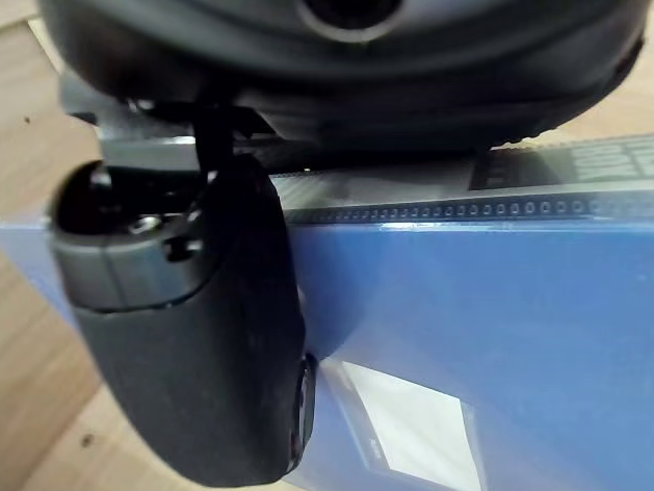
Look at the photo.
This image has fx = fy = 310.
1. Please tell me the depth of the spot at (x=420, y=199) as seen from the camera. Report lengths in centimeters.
About 7.1 centimeters.
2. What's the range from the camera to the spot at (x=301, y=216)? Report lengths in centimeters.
About 7.6 centimeters.
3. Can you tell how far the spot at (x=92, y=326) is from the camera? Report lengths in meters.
About 0.051 meters.
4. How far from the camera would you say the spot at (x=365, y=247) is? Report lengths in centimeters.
About 7.0 centimeters.
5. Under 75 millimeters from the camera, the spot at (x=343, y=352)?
No.
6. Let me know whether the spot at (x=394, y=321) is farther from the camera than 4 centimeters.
Yes.
